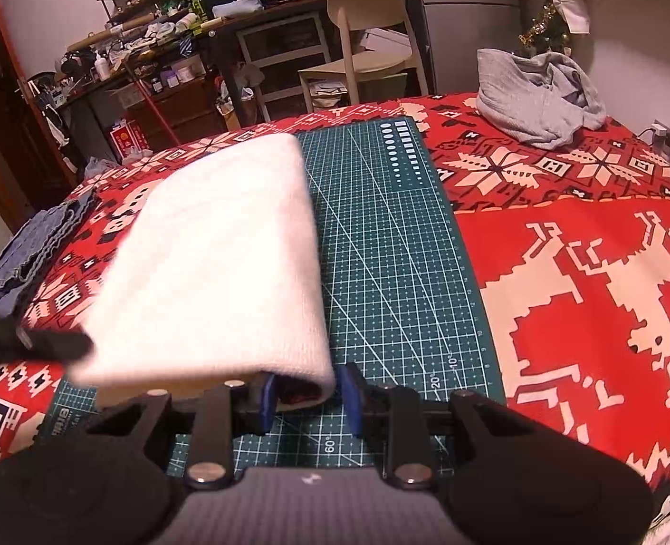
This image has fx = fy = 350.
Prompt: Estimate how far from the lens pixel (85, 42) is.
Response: Roughly 136.1 centimeters.

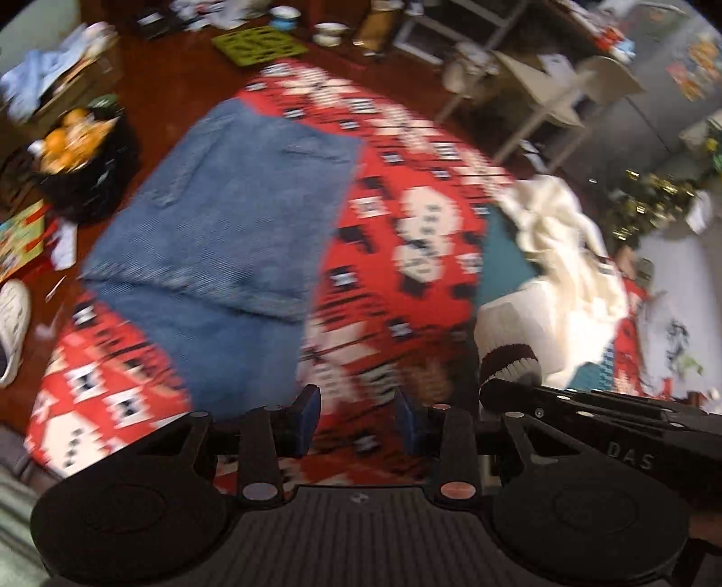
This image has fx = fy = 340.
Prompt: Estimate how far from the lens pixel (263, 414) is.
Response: Roughly 9.6 centimeters.

